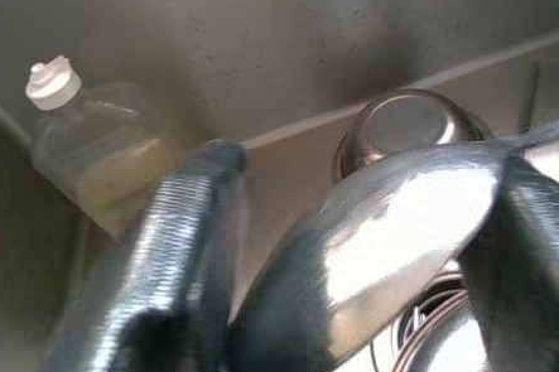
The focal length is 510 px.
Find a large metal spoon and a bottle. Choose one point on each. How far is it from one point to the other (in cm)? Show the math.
Large metal spoon: at (352, 261), depth ≈ 7.2 cm
Bottle: at (102, 146), depth ≈ 32.6 cm
Difference across the image ≈ 13.8 cm
Depth difference = 32.6 - 7.2 = 25.4 cm
Total distance = √(difference across the image² + depth difference²) = √(13.8² + 25.4²) = 28.9 cm
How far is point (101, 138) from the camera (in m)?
0.322
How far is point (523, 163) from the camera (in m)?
0.078
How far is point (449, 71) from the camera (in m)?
0.416
